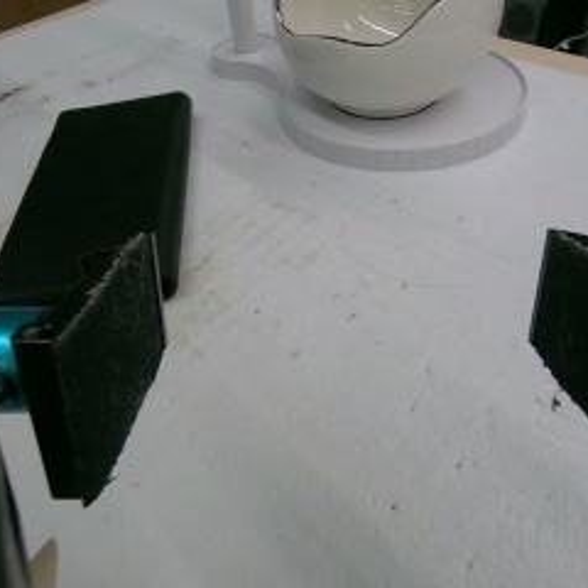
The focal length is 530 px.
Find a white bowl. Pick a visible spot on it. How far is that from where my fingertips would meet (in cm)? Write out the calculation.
Where the fingertips would meet: pixel (347, 324), depth ≈ 11.2 cm
White bowl: pixel (383, 55), depth ≈ 27.8 cm
Ahead = object depth − fingertip depth = 27.8 − 11.2 = 16.6 cm
Right of the fingertips ≈ 3.2 cm
Down from the fingertips ≈ -13.1 cm
Straight-line distance = √(ahead² + right² + down²) = √(16.6² + 3.2² + (-13.1)²) = 21.4 cm
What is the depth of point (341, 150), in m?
0.32
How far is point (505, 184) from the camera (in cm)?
29.7
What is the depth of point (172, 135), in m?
0.33
